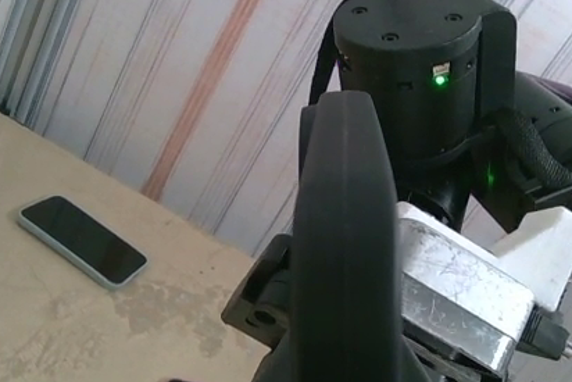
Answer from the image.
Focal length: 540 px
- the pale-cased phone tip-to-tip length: 152mm
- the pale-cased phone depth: 640mm
